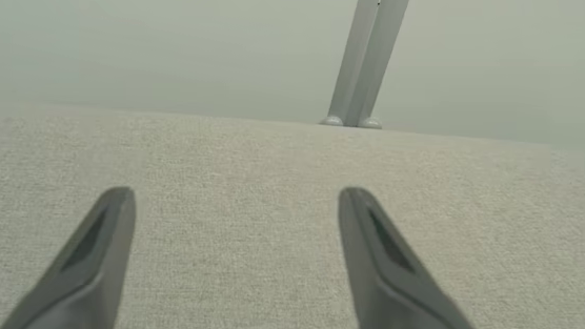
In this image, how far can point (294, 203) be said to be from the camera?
36.9cm

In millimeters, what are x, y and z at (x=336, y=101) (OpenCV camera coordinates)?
(68, -101, 833)

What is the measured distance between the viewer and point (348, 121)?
855 millimetres

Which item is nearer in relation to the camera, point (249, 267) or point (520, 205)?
point (249, 267)

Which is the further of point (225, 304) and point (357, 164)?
point (357, 164)

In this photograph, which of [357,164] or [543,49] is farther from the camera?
[543,49]

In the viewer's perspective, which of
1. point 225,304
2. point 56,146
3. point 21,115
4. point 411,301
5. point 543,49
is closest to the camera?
point 411,301

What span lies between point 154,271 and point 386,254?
21.9 cm

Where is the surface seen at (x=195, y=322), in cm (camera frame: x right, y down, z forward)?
(-5.0, 8.2, 26.1)

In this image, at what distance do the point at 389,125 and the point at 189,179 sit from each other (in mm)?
563

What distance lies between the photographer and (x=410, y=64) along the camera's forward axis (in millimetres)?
827

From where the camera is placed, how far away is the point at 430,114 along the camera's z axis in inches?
34.67

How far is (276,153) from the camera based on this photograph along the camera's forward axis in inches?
17.02

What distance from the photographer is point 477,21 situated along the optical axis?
810 mm

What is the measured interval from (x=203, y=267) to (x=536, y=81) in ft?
2.492

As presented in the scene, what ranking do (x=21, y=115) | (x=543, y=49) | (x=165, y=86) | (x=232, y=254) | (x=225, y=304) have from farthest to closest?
(x=543, y=49) > (x=165, y=86) > (x=21, y=115) > (x=232, y=254) > (x=225, y=304)

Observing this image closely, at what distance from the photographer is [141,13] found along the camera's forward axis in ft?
2.263

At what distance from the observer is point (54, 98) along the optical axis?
2.365 feet

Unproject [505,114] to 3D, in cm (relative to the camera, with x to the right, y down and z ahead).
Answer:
(34.8, -8.4, 90.6)

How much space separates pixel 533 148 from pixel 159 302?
1.431 ft

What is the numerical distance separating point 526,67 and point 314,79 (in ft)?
1.112

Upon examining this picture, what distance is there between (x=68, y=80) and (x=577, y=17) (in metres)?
0.766

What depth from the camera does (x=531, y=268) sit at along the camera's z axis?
0.359 metres
